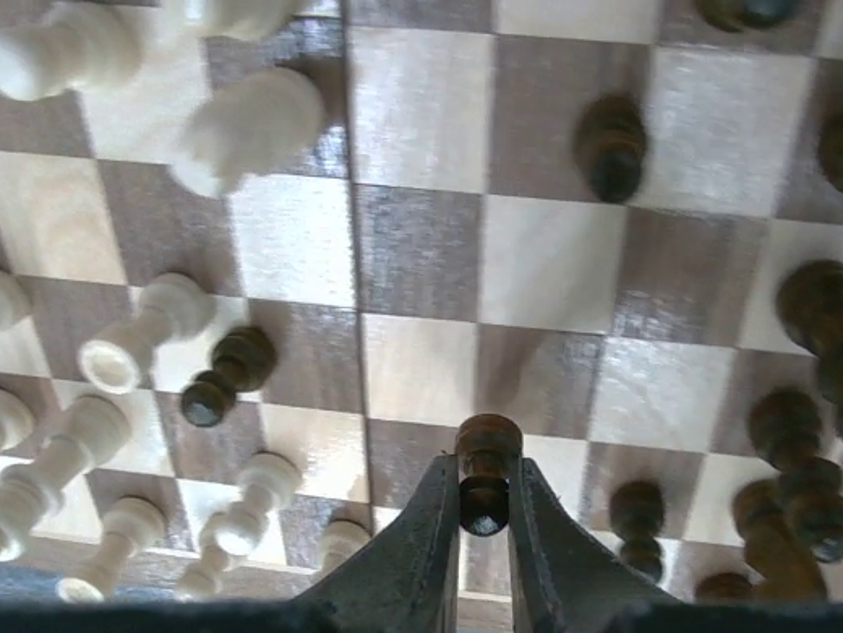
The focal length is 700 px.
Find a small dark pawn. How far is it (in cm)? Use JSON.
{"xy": [787, 421], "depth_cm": 16.0}
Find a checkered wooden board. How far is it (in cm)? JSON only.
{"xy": [456, 292], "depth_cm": 16.1}
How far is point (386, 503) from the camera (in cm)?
19.9
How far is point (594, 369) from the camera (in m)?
0.168
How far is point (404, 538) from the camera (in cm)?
9.8
